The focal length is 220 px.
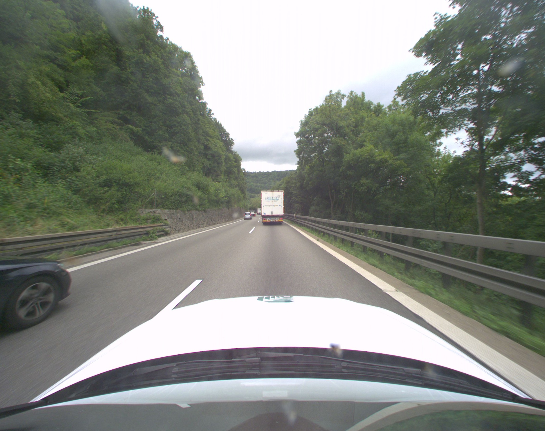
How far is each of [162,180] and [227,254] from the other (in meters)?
10.9

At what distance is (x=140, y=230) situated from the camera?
11569mm

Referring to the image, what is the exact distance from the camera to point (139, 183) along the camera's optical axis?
14.5m

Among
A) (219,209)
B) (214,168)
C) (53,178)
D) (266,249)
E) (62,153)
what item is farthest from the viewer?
(214,168)

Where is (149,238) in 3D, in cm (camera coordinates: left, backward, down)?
(666, -1202, 123)

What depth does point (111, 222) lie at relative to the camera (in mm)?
11669

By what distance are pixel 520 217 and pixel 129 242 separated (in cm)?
1747

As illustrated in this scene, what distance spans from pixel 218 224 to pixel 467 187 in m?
24.3

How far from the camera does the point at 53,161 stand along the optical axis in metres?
11.9

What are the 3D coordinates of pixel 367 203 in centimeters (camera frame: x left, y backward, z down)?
(-1005, -2353, -126)

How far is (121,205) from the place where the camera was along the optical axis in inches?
523

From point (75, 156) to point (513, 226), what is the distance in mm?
21916

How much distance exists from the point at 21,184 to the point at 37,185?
0.81 metres

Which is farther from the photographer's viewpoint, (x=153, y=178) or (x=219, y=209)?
(x=219, y=209)

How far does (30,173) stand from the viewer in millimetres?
10200

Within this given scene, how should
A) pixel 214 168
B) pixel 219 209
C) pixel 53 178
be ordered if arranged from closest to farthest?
pixel 53 178 → pixel 219 209 → pixel 214 168

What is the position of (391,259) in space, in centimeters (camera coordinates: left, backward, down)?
(-364, -680, 133)

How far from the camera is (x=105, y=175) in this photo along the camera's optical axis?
12.8m

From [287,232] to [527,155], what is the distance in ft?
44.0

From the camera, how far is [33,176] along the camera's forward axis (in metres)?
10.2

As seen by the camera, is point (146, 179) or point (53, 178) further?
point (146, 179)

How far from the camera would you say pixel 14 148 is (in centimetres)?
1060
